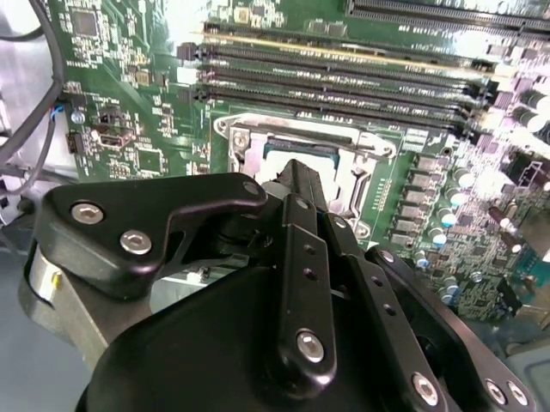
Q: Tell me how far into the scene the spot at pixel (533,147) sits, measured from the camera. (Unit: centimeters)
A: 18.4 cm or so.
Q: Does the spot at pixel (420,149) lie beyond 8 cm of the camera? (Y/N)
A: Y
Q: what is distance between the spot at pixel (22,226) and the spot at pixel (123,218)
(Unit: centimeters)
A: That's roughly 24.5 cm.
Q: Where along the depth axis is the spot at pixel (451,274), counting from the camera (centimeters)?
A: The camera is 23.4 cm from the spot at pixel (451,274).
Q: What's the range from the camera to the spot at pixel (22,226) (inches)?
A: I'd say 10.3 in.
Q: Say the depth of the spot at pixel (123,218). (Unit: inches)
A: 3.0 in.
